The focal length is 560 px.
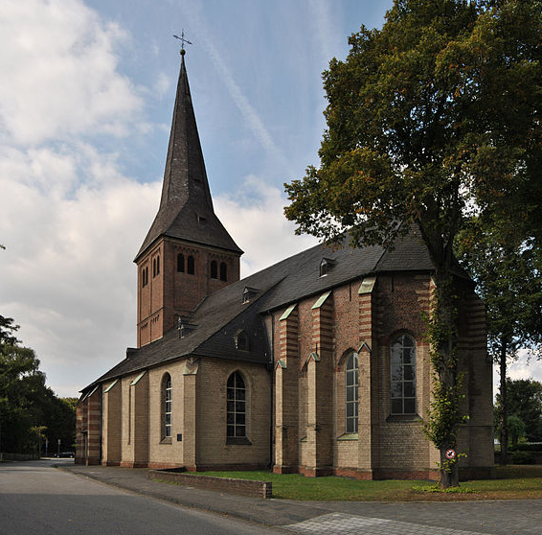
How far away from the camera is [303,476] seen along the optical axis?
2424 centimetres

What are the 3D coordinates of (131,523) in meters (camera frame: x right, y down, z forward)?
(-2.78, 5.09, 11.25)

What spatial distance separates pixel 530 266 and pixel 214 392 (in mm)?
17653

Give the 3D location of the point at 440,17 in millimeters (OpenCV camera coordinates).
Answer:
(5190, -7617, 17050)

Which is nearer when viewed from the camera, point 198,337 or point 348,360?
point 348,360

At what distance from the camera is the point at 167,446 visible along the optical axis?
2978 centimetres

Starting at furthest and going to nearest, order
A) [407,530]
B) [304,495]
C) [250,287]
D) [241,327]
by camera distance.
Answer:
[250,287] → [241,327] → [304,495] → [407,530]

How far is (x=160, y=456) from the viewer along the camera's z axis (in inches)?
1196

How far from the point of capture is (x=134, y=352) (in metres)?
41.6

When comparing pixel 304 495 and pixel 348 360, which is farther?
pixel 348 360

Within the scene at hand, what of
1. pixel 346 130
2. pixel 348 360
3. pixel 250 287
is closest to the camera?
pixel 346 130

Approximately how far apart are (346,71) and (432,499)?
13.0m

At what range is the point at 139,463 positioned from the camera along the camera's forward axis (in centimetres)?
3220

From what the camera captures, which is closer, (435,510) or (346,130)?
(435,510)

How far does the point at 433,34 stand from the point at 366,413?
13.8 meters

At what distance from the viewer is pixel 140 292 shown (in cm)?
4692

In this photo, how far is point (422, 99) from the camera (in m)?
17.0

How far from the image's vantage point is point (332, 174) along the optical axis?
17077mm

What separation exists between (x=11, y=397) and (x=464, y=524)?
6134 centimetres

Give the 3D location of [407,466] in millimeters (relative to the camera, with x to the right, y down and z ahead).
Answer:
(5223, 7605, 21524)

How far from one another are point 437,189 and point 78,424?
119 feet

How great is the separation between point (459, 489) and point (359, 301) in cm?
898

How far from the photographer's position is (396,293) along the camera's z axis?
76.3 ft
